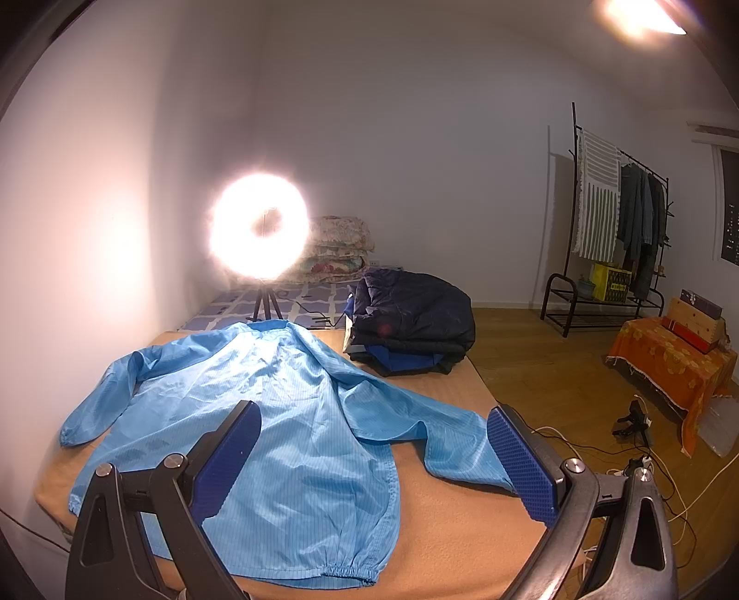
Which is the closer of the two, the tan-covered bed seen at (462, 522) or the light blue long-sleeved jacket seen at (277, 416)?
That would be the tan-covered bed.
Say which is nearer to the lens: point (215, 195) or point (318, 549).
I'd say point (318, 549).
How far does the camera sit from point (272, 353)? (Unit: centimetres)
Approximately 68.5 cm.
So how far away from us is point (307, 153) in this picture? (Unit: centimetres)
That's 151.9 cm.
